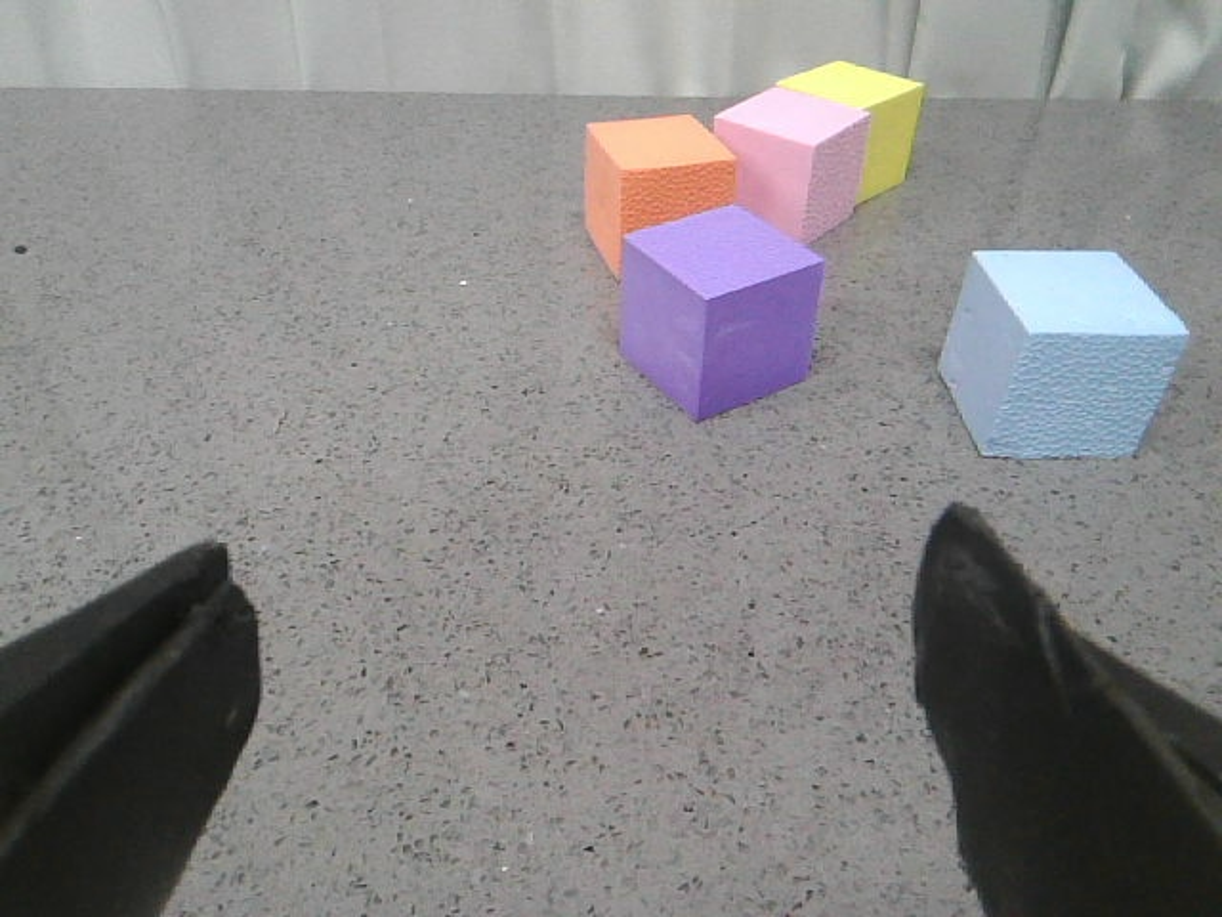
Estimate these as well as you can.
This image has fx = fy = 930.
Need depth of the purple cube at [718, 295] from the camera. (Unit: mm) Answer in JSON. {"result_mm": 351}
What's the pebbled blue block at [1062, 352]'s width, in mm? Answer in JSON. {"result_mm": 89}
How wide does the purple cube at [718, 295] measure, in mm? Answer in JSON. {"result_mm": 82}
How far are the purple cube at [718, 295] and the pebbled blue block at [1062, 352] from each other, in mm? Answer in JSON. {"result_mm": 125}
